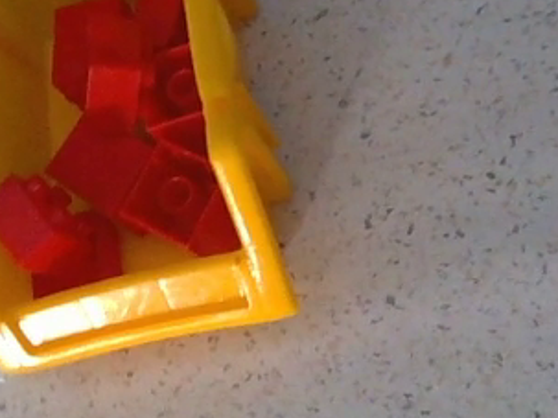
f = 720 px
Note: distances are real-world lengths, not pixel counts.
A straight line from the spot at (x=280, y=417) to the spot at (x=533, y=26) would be 7 inches long.
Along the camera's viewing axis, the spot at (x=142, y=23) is 12 inches out.
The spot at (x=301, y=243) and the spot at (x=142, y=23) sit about 4 inches from each other.
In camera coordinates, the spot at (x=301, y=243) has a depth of 11 inches.
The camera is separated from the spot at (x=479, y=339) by 10 inches.
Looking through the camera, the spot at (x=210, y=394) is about 11 inches away.
